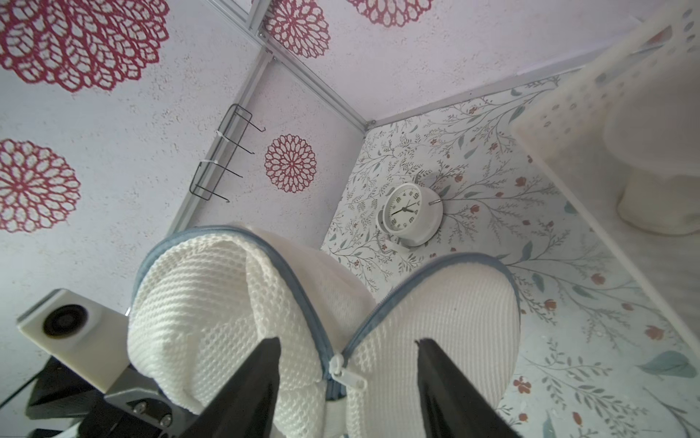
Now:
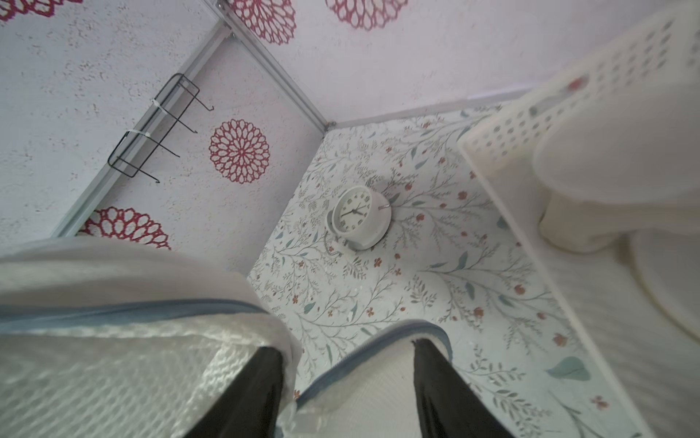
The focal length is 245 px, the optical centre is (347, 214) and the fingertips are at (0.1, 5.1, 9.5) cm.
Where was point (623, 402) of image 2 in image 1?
out of view
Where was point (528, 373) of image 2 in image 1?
[616, 368]
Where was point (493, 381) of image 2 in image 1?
[574, 376]
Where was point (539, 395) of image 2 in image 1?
[631, 391]
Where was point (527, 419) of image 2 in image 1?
[619, 417]
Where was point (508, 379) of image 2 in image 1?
[591, 374]
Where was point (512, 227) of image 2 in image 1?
[580, 212]
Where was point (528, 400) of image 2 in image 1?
[617, 397]
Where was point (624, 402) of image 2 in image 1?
out of view
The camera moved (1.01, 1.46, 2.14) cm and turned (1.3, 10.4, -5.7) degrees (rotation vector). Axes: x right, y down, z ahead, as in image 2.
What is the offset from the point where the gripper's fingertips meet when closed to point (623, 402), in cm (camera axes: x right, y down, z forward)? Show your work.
Same point in image 1: out of view, so can't triangulate
Depth by eye ≈ 17.6 cm
Right of the camera ≈ 20.0 cm
Down from the camera ≈ 12.6 cm
From the fingertips = (right, down, depth) − fingertips = (20.0, 12.6, 17.6) − (0.1, 5.1, 9.5) = (19.9, 7.5, 8.1) cm
If I closed now, would that point be between the fingertips? no
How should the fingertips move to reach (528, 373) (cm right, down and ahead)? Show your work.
Same point in image 1: (616, 368)
Lens distortion: small
Without the rotation = (616, 368) rotated by (-1.3, -10.4, 5.7) degrees = (523, 372)
Disparity in x = 523 − 528 = -5 px, too small to triangulate
Depth by eye ≈ 25.6 cm
Right of the camera ≈ 19.1 cm
Down from the camera ≈ 15.6 cm
From the fingertips = (right, down, depth) − fingertips = (19.1, 15.6, 25.6) − (0.1, 5.1, 9.5) = (19.0, 10.5, 16.1) cm
If I closed now, would that point be between the fingertips? no
